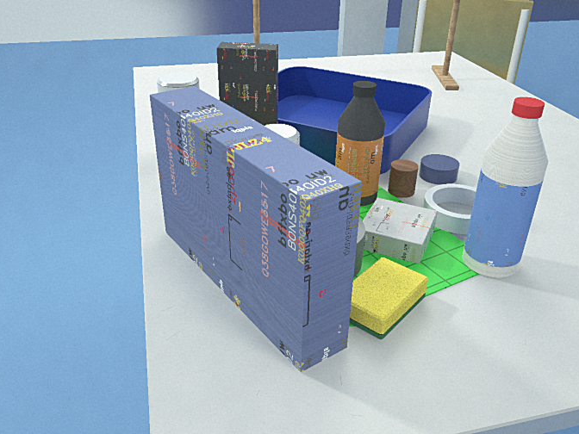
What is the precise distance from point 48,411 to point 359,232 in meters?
1.204

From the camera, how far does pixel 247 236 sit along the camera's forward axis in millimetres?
526

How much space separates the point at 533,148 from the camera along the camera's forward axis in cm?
57.2

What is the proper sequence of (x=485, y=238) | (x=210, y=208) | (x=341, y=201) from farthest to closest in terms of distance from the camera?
(x=485, y=238) → (x=210, y=208) → (x=341, y=201)

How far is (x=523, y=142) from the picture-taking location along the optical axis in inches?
22.47

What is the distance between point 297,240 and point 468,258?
29.3 centimetres

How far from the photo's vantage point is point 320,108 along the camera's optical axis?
3.631 feet

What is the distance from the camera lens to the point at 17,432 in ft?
4.631

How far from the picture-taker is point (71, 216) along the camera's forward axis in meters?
2.310

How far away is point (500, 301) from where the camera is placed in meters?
0.611

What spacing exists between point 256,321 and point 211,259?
94mm

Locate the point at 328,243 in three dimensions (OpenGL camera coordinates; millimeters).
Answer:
(32, -22, -460)

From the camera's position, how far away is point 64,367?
160.1 cm

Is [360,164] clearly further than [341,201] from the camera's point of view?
Yes

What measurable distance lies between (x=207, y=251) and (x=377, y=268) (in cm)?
19.0

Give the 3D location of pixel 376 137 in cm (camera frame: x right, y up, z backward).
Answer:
(11.6, 10.5, -73.4)

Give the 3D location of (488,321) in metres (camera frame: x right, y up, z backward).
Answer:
(0.210, -0.110, -0.583)

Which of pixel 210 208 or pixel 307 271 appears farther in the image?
pixel 210 208

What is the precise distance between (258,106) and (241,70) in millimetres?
59

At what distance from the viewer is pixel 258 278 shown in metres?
0.535

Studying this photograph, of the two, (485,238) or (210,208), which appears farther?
(485,238)

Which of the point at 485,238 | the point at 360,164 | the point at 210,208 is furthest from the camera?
the point at 360,164

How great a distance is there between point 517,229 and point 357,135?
0.233m
